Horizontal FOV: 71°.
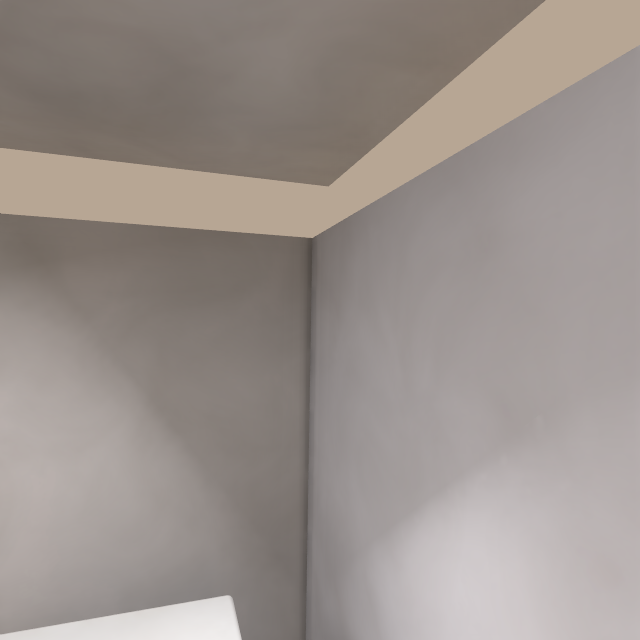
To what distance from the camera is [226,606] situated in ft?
3.58

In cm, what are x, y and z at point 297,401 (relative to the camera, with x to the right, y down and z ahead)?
(-8.0, 28.8, 158.0)

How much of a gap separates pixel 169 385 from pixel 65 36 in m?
0.96

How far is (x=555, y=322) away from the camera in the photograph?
0.58 metres

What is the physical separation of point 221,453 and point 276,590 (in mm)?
529

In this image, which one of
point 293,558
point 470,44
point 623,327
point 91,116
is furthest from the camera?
point 293,558

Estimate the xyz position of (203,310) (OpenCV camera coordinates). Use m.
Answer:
(-0.386, -0.031, 1.479)

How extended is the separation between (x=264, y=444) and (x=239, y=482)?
149 mm

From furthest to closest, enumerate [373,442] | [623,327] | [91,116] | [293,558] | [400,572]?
1. [293,558]
2. [91,116]
3. [373,442]
4. [400,572]
5. [623,327]

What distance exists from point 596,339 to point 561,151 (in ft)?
0.80

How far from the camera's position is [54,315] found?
1343 millimetres

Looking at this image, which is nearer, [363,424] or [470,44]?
[470,44]

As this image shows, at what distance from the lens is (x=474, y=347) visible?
2.398ft

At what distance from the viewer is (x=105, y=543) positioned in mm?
1386

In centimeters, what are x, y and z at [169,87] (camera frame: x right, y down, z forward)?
(-34.5, -53.2, 102.3)

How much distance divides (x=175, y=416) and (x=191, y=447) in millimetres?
116

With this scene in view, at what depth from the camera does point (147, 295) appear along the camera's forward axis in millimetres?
1425

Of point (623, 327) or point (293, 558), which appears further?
point (293, 558)

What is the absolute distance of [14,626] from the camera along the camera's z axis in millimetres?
1310

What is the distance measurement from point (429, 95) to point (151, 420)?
1.22 meters

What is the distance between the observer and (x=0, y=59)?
3.027ft

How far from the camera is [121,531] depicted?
4.594 feet

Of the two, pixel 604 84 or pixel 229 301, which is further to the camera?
pixel 229 301
